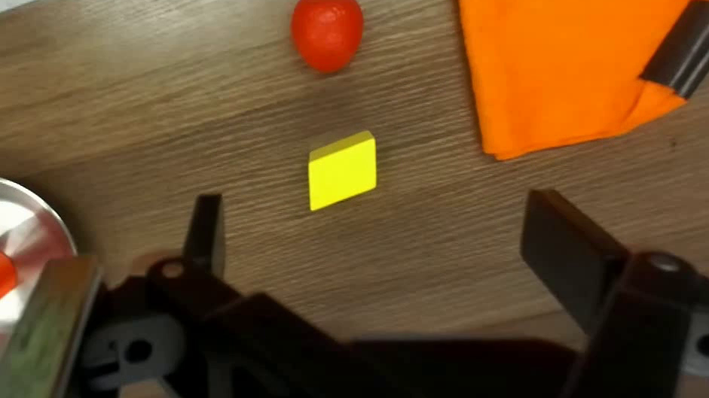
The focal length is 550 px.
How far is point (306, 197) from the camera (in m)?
0.363
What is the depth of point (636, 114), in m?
0.328
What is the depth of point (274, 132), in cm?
35.8
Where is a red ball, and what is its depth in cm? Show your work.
Location: (328, 19)
Edge pixels: (291, 31), (362, 31)
Span in the image = 362 − 291 = 71 px
Physical span ≈ 4.1 cm
Distance = focal length × physical span ÷ span in the image = 550 × 4.1 ÷ 71 = 31.8 cm
